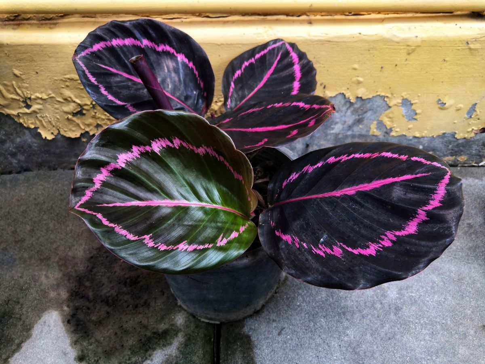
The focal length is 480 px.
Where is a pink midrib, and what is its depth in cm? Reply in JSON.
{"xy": [355, 187], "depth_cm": 34.6}
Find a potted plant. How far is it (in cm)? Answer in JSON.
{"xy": [241, 179], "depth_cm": 34.8}
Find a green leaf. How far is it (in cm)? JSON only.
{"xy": [167, 193], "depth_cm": 33.3}
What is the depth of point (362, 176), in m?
0.35
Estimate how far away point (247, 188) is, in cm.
35.1
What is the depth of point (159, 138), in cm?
32.4
